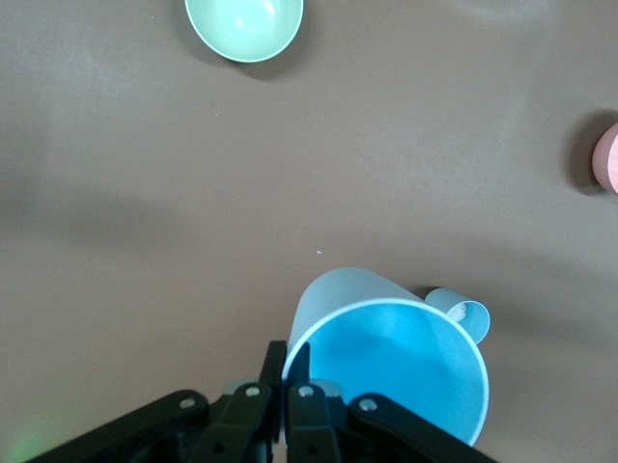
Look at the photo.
* **real distance the surface at x=347, y=149 to the surface at x=445, y=22:** 22 cm
* **the surface at x=144, y=267 / the surface at x=382, y=407 distance:** 50 cm
* **the surface at x=576, y=191 camera depth:** 61 cm
